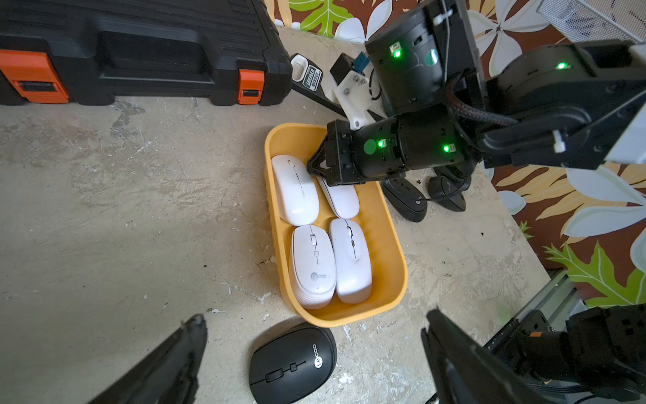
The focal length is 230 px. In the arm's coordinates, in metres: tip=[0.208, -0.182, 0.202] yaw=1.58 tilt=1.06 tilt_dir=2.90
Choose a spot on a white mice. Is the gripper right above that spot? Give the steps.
White mice: at (297, 194)
Spot straight below the gripper: (250, 336)
Error right in the picture ≈ 0.031 m
Error up in the picture ≈ 0.157 m
Picture right, in the arm's axes = (cos(yaw), sin(yaw)) = (cos(1.58), sin(1.58)) = (-0.009, 1.000)
Picture up, in the arm's axes = (-sin(yaw), cos(yaw)) = (-1.000, -0.009)
Move = error right * picture right + error up * picture up = 0.031 * (-0.009, 1.000) + 0.157 * (-1.000, -0.009) = (-0.157, 0.030) m
Target = tip + move = (0.208, -0.182) + (-0.157, 0.030) = (0.051, -0.152) m
Length of the move = sqrt((-0.157)^2 + 0.030^2) = 0.160 m
Lined up (within 0.02 m)? 0.160 >= 0.02, so no
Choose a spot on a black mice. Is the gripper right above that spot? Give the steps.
Black mice: at (294, 362)
Spot straight below the gripper: (250, 336)
Error right in the picture ≈ 0.043 m
Error up in the picture ≈ -0.022 m
Picture right, in the arm's axes = (cos(yaw), sin(yaw)) = (cos(1.58), sin(1.58)) = (-0.009, 1.000)
Picture up, in the arm's axes = (-sin(yaw), cos(yaw)) = (-1.000, -0.009)
Move = error right * picture right + error up * picture up = 0.043 * (-0.009, 1.000) + (-0.022) * (-1.000, -0.009) = (0.022, 0.043) m
Target = tip + move = (0.208, -0.182) + (0.022, 0.043) = (0.230, -0.139) m
Length of the move = sqrt(0.022^2 + 0.043^2) = 0.048 m
Lined up (within 0.02 m)? 0.048 >= 0.02, so no
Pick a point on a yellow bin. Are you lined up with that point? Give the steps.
Yellow bin: at (294, 139)
Spot straight below the gripper: (250, 336)
Error right in the picture ≈ 0.020 m
Error up in the picture ≈ 0.238 m
Picture right, in the arm's axes = (cos(yaw), sin(yaw)) = (cos(1.58), sin(1.58)) = (-0.009, 1.000)
Picture up, in the arm's axes = (-sin(yaw), cos(yaw)) = (-1.000, -0.009)
Move = error right * picture right + error up * picture up = 0.020 * (-0.009, 1.000) + 0.238 * (-1.000, -0.009) = (-0.238, 0.018) m
Target = tip + move = (0.208, -0.182) + (-0.238, 0.018) = (-0.030, -0.164) m
Length of the move = sqrt((-0.238)^2 + 0.018^2) = 0.239 m
Lined up (within 0.02 m)? 0.239 >= 0.02, so no
